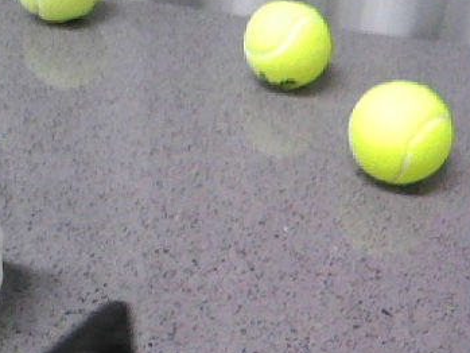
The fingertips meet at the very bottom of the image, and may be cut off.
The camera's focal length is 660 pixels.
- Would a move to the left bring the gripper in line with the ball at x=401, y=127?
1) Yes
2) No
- 2) No
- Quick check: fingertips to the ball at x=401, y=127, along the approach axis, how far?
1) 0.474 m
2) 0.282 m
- 2) 0.282 m
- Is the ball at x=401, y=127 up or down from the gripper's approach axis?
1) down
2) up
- 1) down
